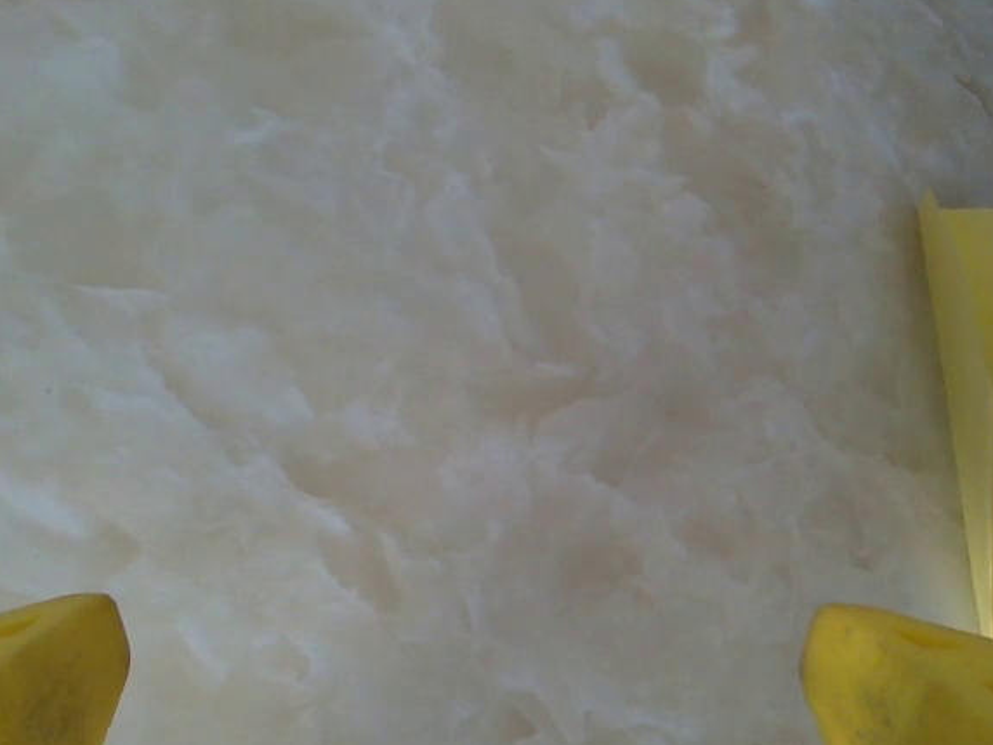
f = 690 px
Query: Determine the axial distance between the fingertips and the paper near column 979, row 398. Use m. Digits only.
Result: 0.166
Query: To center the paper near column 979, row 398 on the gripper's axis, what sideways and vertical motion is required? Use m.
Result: right 0.200; down 0.047
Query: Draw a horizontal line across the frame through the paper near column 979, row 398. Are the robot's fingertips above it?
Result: no
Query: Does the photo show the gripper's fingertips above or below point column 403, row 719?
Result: above
